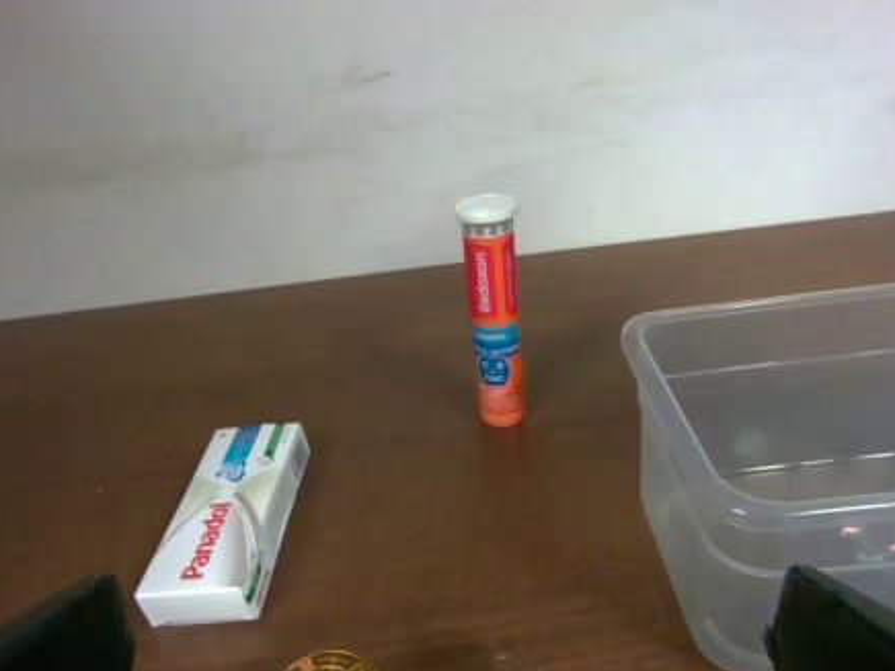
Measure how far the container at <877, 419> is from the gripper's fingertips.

0.328m

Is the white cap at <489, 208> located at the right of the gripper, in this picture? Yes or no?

yes

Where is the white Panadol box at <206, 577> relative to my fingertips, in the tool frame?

left 0.111m, down 0.140m, forward 0.153m

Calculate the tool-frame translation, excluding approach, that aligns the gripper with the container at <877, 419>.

right 0.216m, down 0.100m

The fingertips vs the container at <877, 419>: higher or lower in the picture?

lower

